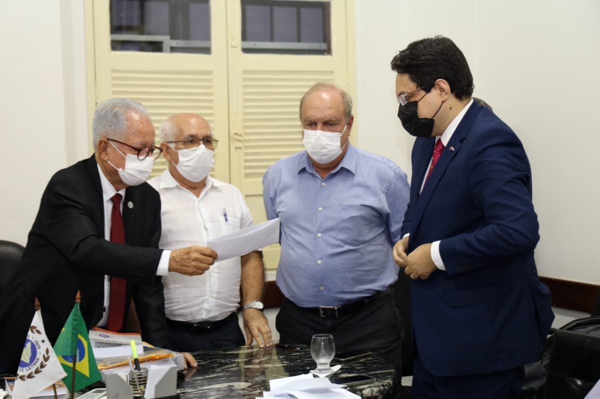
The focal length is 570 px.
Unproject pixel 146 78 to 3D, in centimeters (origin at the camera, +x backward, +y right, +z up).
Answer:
(-364, -97, 77)

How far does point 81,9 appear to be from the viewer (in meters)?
3.53

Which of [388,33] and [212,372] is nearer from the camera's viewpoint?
[212,372]

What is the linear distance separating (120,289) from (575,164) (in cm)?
241

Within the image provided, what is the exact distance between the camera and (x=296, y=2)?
392 centimetres

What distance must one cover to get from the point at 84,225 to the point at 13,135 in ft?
5.02

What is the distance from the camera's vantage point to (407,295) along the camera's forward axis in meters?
2.99

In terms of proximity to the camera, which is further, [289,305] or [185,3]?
[185,3]

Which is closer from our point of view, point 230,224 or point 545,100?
point 230,224

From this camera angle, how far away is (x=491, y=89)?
374 centimetres

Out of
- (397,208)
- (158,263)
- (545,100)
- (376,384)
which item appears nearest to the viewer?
(376,384)

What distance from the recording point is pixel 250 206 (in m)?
3.84

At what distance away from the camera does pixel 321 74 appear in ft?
12.9

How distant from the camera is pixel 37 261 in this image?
206cm

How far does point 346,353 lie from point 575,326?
44.2 inches

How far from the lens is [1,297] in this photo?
204cm

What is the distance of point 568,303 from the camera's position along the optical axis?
125 inches

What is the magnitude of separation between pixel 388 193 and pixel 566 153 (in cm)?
123

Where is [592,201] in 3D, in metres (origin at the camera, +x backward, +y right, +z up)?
(-3.00, 1.53, -0.01)

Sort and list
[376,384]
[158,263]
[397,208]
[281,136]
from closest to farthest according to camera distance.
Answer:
1. [376,384]
2. [158,263]
3. [397,208]
4. [281,136]

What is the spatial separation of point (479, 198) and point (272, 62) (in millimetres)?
2449

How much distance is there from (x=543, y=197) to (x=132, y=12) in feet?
9.05

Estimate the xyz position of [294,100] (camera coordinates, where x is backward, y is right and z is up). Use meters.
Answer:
(-3.89, -0.04, 0.67)
